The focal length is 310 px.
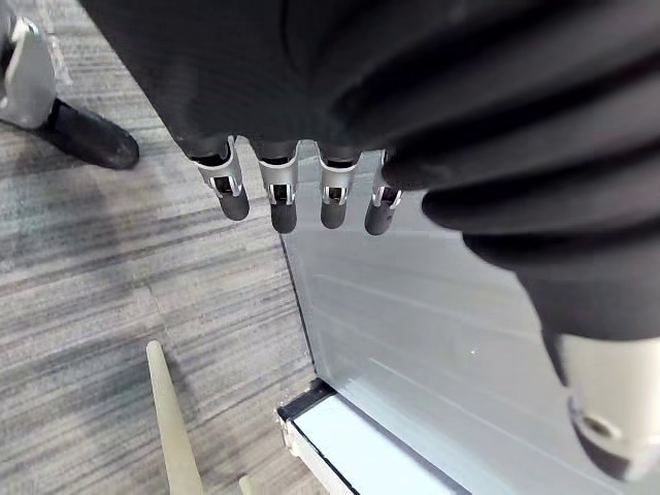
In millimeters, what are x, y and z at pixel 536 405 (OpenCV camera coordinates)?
(220, 164, 348)

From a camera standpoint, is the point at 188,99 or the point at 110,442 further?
the point at 110,442

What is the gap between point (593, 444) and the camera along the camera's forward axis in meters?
0.10

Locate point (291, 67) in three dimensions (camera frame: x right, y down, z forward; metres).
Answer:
(-0.010, -0.039, 0.065)

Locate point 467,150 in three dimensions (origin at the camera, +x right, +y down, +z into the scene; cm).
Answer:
(2.5, -2.1, 6.0)

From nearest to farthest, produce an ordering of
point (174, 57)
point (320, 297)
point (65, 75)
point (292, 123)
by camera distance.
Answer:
1. point (174, 57)
2. point (292, 123)
3. point (65, 75)
4. point (320, 297)

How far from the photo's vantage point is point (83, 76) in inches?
18.72

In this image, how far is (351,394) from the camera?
758 mm

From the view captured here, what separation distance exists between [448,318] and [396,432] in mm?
362

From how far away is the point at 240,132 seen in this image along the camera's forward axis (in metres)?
0.09

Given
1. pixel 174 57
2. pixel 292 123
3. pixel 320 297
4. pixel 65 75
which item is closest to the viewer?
pixel 174 57

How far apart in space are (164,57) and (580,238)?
0.09m

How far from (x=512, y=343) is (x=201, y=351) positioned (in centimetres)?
57.7

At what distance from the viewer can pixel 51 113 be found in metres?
0.46

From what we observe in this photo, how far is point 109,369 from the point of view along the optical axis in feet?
1.87

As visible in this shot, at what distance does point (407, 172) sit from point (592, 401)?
0.09 m

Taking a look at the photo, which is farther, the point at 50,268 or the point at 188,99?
the point at 50,268

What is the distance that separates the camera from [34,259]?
498 millimetres

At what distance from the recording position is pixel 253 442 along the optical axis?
75.6cm

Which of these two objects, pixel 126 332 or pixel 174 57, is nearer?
pixel 174 57

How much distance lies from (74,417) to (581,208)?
30.33 inches

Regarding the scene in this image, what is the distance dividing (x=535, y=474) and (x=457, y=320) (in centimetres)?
20.4

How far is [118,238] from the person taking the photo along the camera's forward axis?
0.55 meters
